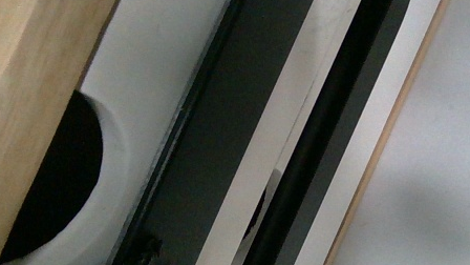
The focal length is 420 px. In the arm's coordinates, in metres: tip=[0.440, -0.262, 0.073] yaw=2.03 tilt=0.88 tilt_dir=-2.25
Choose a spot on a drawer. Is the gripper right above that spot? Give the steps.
Drawer: pixel (166, 47)
Where the gripper would land: (425, 260)
Error right in the picture ≈ -0.020 m
Error up in the picture ≈ 0.038 m
Picture right, in the arm's axes = (cos(yaw), sin(yaw)) = (cos(2.03), sin(2.03)) = (-0.443, 0.896)
Picture up, in the arm's axes = (-sin(yaw), cos(yaw)) = (-0.896, -0.443)
Move = error right × picture right + error up × picture up = -0.020 × (-0.443, 0.896) + 0.038 × (-0.896, -0.443) = (-0.025, -0.035) m
Goal = tip + move = (0.440, -0.262) + (-0.025, -0.035) = (0.415, -0.297) m
Length of the move = √((-0.025)² + (-0.035)²) = 0.043 m
Lined up (within 0.02 m)? 0.043 ≥ 0.02, so no
